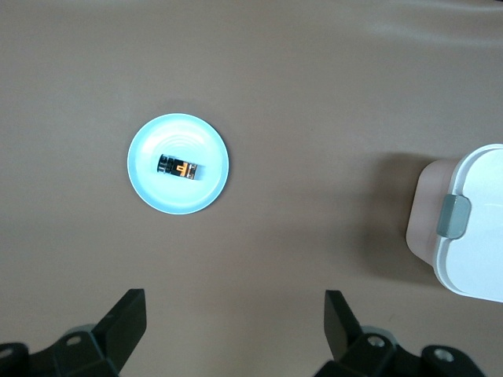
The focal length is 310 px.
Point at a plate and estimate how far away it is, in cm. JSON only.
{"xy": [157, 195], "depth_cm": 57.7}
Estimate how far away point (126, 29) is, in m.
0.549
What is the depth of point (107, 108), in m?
0.563
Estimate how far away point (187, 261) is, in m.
0.598
